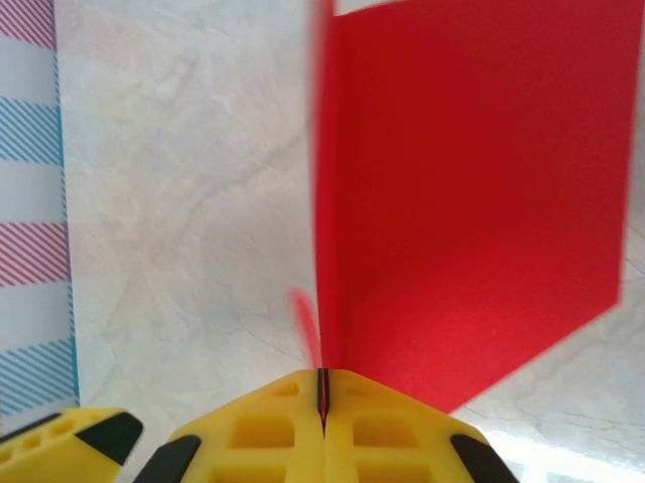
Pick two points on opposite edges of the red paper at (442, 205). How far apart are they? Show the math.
True size ≈ 15.9 cm
Opposite edges: (315, 205), (624, 205)
Size in pixels = 624 - 315 = 309 px
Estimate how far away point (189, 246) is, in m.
0.359
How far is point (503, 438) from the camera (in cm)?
19.4
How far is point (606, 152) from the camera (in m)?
0.161
